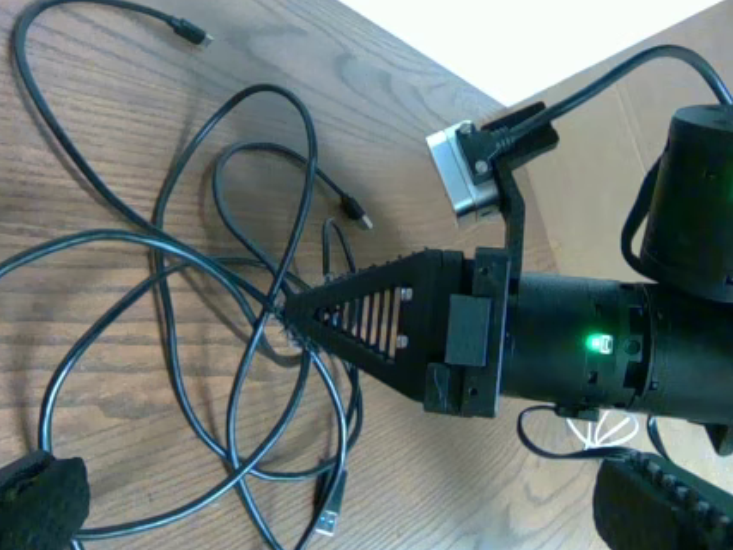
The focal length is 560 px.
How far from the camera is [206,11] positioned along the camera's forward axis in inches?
15.46

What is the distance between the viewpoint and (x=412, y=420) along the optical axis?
17.97 inches

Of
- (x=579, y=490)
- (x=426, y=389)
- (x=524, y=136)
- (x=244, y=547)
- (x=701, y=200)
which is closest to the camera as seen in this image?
(x=701, y=200)

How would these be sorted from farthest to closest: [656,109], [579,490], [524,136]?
[656,109]
[579,490]
[524,136]

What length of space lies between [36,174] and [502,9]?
23.85 inches

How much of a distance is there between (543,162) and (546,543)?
2.036 ft

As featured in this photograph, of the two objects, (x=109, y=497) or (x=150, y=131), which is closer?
(x=109, y=497)

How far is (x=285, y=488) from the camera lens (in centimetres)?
32.2

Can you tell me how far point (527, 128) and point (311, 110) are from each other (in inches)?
10.31

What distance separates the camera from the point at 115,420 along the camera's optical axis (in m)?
0.251

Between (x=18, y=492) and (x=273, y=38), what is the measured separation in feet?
1.436

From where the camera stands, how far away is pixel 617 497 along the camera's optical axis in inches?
3.84

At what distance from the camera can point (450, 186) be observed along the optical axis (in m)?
0.253

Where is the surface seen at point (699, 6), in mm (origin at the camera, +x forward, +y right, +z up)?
(833, 484, 391)

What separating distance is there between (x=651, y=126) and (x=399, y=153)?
0.519m

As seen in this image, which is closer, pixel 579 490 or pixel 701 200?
pixel 701 200

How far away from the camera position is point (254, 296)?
321 mm

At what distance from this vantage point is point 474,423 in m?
0.547

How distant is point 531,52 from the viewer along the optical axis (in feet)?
2.700

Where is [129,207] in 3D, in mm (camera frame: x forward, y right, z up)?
(285, -123, 35)

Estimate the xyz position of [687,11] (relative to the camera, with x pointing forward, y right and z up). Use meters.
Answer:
(0.840, 0.471, 0.387)

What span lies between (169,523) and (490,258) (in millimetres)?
187

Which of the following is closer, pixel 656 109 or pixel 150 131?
pixel 150 131
